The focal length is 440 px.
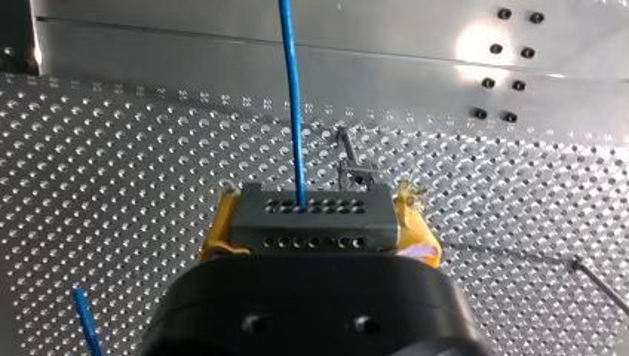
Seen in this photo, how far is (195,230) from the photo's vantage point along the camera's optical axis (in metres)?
0.521

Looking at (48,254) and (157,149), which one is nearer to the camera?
(157,149)

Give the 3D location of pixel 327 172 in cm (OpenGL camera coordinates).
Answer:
(1.6, 1.1, -49.6)

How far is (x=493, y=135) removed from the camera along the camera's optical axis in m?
0.480

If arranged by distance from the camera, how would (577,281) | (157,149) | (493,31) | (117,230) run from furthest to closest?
(577,281)
(117,230)
(157,149)
(493,31)

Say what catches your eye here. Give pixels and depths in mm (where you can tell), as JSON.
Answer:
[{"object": "grey rectangular connector", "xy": [310, 226]}, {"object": "perforated metal worktop", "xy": [112, 149], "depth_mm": 476}]

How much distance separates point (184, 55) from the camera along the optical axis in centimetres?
43.8

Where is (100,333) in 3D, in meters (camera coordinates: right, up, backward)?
(-0.272, -0.192, -0.570)

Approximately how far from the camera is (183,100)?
1.502 ft

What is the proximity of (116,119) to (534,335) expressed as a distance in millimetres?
575

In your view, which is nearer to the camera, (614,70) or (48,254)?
(614,70)

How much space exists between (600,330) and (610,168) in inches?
9.20

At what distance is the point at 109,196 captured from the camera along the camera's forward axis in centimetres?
49.9

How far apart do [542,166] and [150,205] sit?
441 mm

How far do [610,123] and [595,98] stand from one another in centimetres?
3.6

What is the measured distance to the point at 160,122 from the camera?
468 millimetres

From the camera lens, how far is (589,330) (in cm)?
58.5

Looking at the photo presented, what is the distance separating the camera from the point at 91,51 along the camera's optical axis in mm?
436
